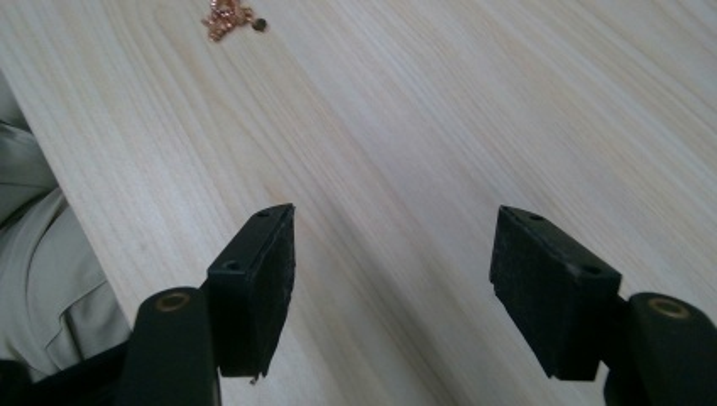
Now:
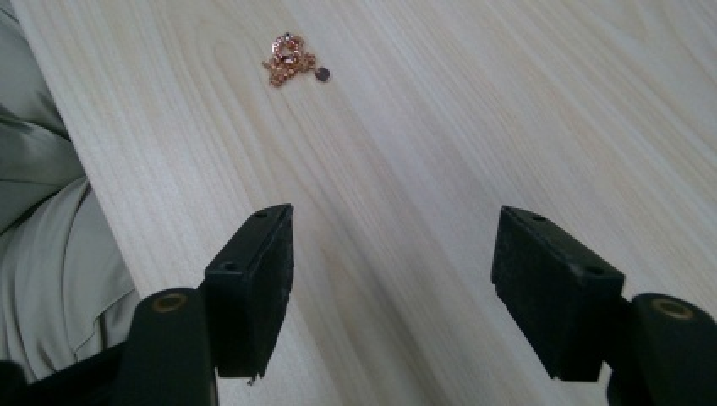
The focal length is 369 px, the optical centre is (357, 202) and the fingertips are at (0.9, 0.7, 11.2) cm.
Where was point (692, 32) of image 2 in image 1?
out of view
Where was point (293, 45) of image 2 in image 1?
[230, 2]
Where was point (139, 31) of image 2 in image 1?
[82, 2]
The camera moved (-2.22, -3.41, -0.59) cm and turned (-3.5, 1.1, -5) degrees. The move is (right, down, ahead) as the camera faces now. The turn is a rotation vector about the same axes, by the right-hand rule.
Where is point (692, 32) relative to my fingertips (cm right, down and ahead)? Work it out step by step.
In image 1: out of view, so can't triangulate
Depth by eye ~ 16.3 cm
Right of the camera = (x - centre x) * depth / focal length = (692 - 357) * 16.3 / 369 = 14.8 cm
Down from the camera = (y - centre y) * depth / focal length = (32 - 202) * 16.3 / 369 = -7.5 cm
Offset = (right, down, depth) - fingertips = (14.8, -7.5, 16.3) - (0.9, 0.7, 11.2) = (13.9, -8.2, 5.1) cm
Would the fingertips close on that exact spot? no
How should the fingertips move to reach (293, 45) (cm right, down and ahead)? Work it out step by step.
In image 1: (230, 2)
Lens distortion: small
Corrected for the turn = (230, 2) rotated by (3.5, -1.1, 5) degrees = (237, -41)
Parallax in y = -41 - 45 = -86 px
Pixels from centre = -41 - 202 = -243 px
Depth = (focal length * move down - pixels from centre * move ahead) / parallax = (369 * (-3.41) - (-243) * (-0.59)) / (-86) = (-1258.29 - 143.37) / (-86) = -1401.66 / (-86) = 16.3 cm
Right of the camera = (x - centre x) * depth / focal length = (293 - 357) * 16.3 / 369 = -2.8 cm
Down from the camera = (y - centre y) * depth / focal length = (45 - 202) * 16.3 / 369 = -6.9 cm
Offset = (right, down, depth) - fingertips = (-2.8, -6.9, 16.3) - (0.9, 0.7, 11.2) = (-3.7, -7.6, 5.1) cm
Would the fingertips close on that exact spot? no
